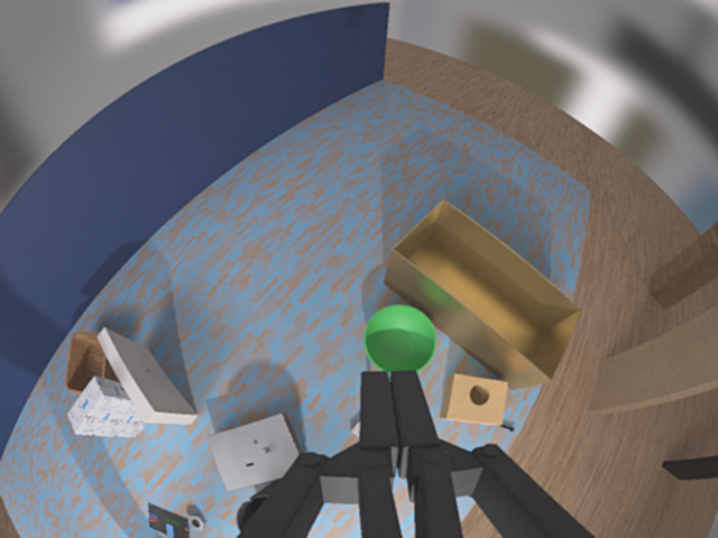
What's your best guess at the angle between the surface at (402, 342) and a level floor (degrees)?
0 deg

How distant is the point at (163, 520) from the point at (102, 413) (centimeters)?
22.5 centimetres

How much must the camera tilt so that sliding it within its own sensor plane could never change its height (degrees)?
29 deg

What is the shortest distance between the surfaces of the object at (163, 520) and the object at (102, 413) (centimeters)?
12.2 centimetres

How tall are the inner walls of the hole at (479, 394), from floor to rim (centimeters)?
3.4 centimetres

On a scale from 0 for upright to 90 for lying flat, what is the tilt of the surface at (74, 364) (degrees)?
2 deg

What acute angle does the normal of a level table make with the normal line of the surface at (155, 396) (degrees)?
90 deg

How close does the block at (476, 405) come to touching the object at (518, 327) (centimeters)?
0.9 centimetres

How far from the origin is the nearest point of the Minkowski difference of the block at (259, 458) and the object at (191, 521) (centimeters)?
9.1 centimetres

